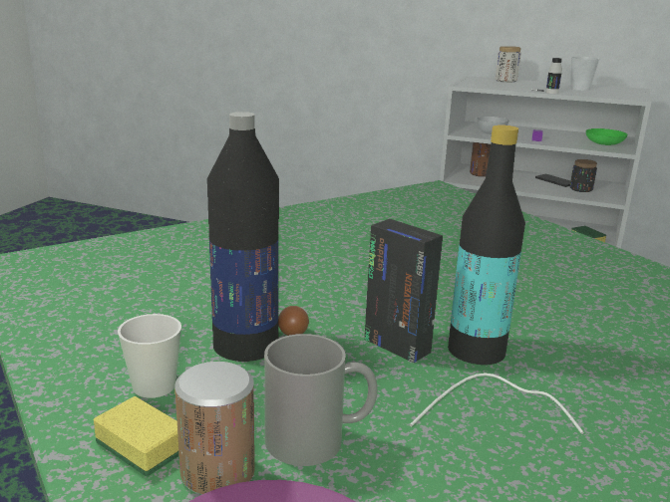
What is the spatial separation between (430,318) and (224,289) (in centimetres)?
26.6

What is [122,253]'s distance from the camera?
1193 millimetres

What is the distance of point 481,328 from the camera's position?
87.6 centimetres

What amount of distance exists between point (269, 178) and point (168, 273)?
391 mm

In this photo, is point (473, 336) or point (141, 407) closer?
point (141, 407)

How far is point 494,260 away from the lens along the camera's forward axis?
84.0 cm

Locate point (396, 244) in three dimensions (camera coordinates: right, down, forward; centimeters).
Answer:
(7.6, -0.8, 85.9)

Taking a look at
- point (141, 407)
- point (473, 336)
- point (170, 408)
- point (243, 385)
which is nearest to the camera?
point (243, 385)

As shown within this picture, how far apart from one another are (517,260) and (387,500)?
349 mm

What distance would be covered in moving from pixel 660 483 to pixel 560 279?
0.497m

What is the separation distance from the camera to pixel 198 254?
1.202 m

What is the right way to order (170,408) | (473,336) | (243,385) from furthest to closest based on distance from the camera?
(473,336)
(170,408)
(243,385)

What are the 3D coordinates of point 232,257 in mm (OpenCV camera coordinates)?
(-124, 8, 823)

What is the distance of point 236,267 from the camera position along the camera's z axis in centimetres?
82.7

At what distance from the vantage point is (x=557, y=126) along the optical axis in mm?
2640

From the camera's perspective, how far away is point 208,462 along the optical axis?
2.066 ft

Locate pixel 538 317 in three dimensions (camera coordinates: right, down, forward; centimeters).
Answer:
(30.1, 9.8, 102.7)

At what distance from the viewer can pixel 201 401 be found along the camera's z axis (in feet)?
1.994

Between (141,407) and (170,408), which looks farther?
(170,408)

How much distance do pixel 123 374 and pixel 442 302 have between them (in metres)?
0.488

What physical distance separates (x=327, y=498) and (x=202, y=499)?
0.113 metres

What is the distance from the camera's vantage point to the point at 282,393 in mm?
670
